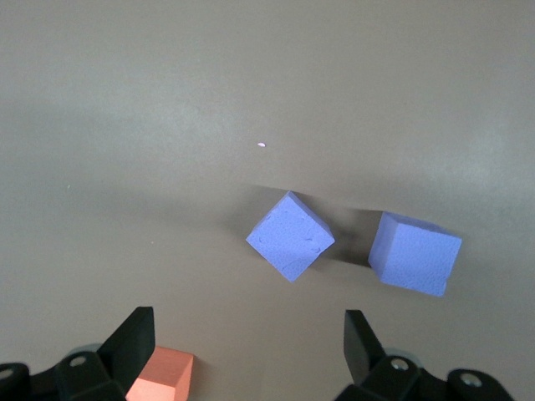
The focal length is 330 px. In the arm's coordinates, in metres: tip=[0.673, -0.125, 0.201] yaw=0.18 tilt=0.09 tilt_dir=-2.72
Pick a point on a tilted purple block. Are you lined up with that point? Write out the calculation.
Tilted purple block: pixel (290, 236)
Where the gripper would land: (272, 253)
Offset right in the image ≈ 0.017 m
Offset up in the image ≈ 0.016 m
Image right, in the arm's axes = (cos(yaw), sin(yaw)) = (cos(0.18), sin(0.18)) = (0.984, 0.179)
Image up, in the arm's axes = (-sin(yaw), cos(yaw)) = (-0.179, 0.984)
Move = offset right · image right + offset up · image up = 0.017 · (0.984, 0.179) + 0.016 · (-0.179, 0.984) = (0.014, 0.019) m
Target = tip + move = (0.673, -0.125) + (0.014, 0.019) = (0.687, -0.106) m
Length of the move = √(0.014² + 0.019²) = 0.024 m
Lined up (within 0.02 m)? 0.024 ≥ 0.02, so no
